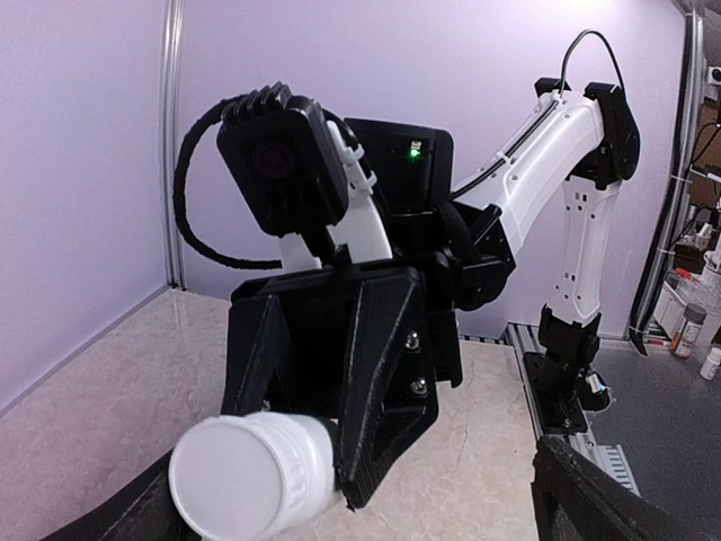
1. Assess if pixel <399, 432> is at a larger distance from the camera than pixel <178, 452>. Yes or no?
yes
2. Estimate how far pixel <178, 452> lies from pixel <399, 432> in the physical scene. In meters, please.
0.079 m
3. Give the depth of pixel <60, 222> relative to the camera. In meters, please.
0.508 m
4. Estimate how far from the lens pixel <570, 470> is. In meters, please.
0.073 m
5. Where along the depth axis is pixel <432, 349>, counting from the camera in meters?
0.164 m
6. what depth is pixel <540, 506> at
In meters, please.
0.085 m
